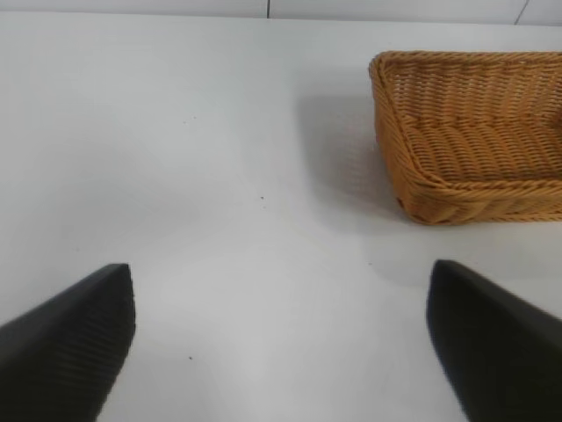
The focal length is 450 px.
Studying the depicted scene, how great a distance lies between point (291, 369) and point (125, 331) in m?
0.246

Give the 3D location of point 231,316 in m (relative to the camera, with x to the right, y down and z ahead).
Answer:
(-0.044, 0.093, 0.363)

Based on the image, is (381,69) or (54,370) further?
(381,69)

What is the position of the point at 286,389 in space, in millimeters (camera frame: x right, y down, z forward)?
(0, 137, 330)

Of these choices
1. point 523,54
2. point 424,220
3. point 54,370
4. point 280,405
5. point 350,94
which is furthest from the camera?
point 350,94

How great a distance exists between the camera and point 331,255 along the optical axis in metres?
0.409

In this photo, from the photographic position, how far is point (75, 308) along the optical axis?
0.093 metres

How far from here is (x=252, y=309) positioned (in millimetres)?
369

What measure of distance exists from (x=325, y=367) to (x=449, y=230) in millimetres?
184

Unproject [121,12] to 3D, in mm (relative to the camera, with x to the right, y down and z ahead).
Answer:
(-233, -264, 646)

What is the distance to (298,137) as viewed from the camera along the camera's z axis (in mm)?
506

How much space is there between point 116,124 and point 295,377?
0.327m

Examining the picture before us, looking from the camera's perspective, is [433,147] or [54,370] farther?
[433,147]

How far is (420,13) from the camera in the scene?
27.22 inches

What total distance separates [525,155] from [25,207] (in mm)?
509

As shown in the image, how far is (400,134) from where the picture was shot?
0.406 metres

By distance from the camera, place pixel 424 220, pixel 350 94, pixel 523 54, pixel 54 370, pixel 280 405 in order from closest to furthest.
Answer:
pixel 54 370 → pixel 280 405 → pixel 424 220 → pixel 523 54 → pixel 350 94

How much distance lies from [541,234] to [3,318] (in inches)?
18.68

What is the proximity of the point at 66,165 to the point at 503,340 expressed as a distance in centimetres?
45.0

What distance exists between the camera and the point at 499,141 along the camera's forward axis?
51.2cm

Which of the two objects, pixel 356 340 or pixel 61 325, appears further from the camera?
pixel 356 340

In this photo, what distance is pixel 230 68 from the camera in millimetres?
580

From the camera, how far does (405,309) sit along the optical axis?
1.245 ft
